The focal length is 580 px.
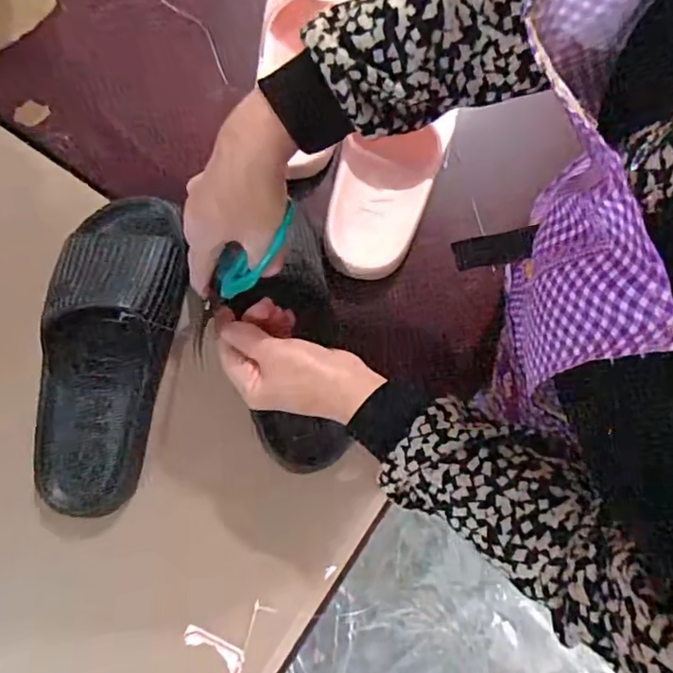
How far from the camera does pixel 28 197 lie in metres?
0.574

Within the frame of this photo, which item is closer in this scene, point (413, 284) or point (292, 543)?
point (292, 543)

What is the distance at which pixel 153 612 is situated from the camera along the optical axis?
1.633 feet

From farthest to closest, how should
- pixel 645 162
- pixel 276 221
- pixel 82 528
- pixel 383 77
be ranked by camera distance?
pixel 82 528, pixel 276 221, pixel 383 77, pixel 645 162

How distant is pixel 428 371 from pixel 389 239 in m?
0.133

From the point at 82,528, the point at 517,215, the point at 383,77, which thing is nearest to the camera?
the point at 383,77

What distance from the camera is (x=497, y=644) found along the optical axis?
1.233 meters

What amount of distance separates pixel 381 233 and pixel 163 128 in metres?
0.253

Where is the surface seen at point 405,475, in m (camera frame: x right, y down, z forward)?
(0.045, 0.092, 0.379)

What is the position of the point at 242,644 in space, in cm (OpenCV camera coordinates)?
(-7.9, 26.0, 49.4)

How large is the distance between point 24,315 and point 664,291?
58.4 cm

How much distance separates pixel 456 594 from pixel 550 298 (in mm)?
1132

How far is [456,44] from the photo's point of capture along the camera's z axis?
32.9cm

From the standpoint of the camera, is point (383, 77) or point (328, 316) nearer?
point (383, 77)

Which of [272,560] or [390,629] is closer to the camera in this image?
[272,560]

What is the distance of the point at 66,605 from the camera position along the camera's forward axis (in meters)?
0.493

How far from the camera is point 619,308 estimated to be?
228 millimetres

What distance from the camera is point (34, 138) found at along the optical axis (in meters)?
0.569

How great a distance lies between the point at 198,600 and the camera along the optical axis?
0.504 m

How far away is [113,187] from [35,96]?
0.365 ft

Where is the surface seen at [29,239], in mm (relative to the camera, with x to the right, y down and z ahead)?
(-305, -97, 586)

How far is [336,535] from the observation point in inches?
20.34

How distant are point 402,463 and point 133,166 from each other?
1.354 ft
